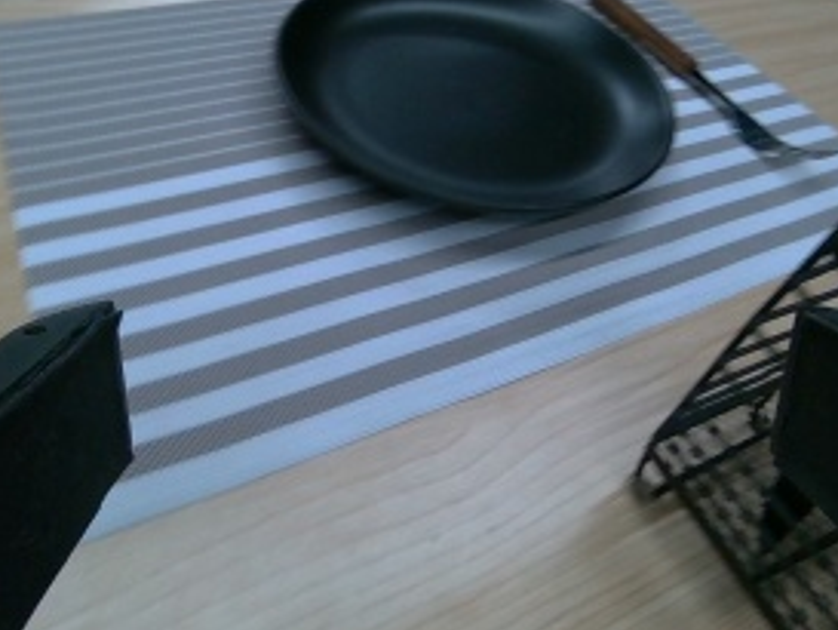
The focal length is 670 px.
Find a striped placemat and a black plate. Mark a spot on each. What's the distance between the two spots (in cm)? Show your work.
Striped placemat: pixel (333, 305), depth ≈ 27.2 cm
Black plate: pixel (465, 87), depth ≈ 37.1 cm
Offset across the image ≈ 13.5 cm
Depth offset = 37.1 − 27.2 = 9.9 cm
Total distance = √(offset across the image² + depth offset²) = √(13.5² + 9.9²) = 16.7 cm
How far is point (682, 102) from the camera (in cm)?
40.4
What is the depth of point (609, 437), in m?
0.251
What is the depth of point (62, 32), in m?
0.368
